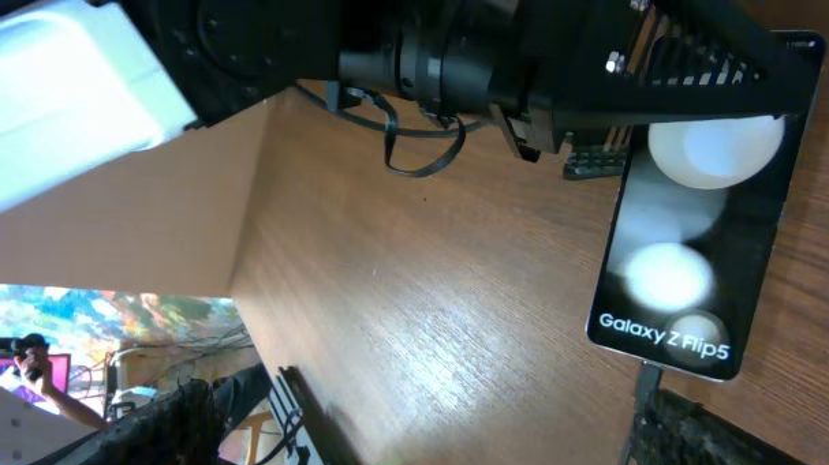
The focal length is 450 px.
- fingertip distance (the phone): 16.6 cm.
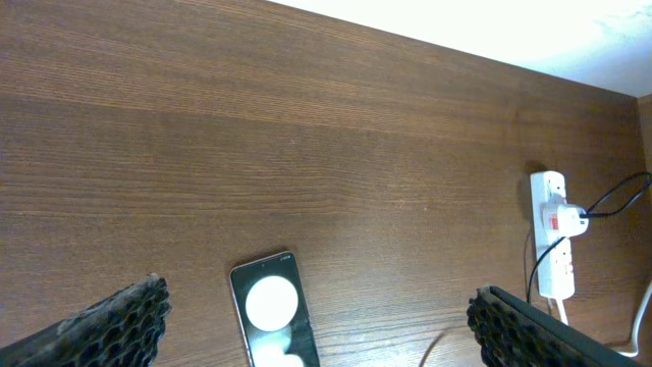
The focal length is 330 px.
- fingertip distance (the phone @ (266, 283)): 27.0 cm.
